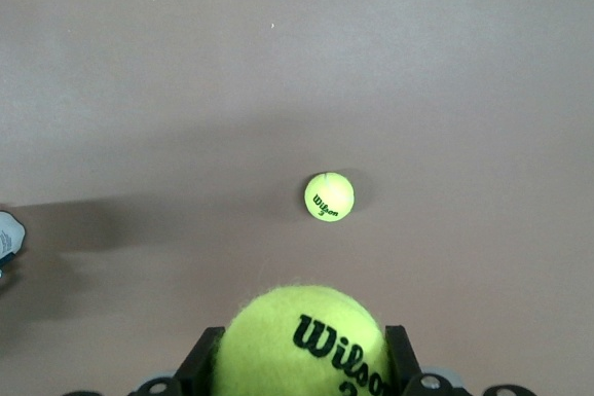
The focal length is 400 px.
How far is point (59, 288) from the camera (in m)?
0.609
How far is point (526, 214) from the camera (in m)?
0.604
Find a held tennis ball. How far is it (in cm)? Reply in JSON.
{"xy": [302, 364], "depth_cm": 11.6}
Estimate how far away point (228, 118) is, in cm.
55.0
